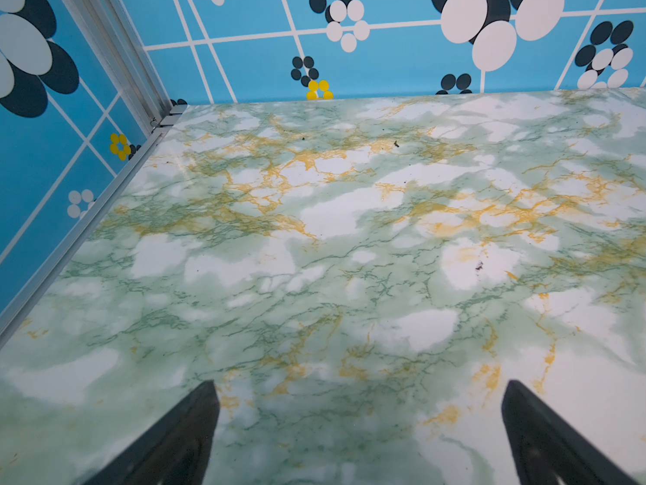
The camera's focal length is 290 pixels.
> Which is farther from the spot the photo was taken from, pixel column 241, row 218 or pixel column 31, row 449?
pixel column 241, row 218
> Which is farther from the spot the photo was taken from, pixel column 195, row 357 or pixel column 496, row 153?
pixel column 496, row 153
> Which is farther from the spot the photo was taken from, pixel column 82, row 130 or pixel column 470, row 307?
pixel column 82, row 130
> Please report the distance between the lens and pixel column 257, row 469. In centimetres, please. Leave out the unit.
15.5
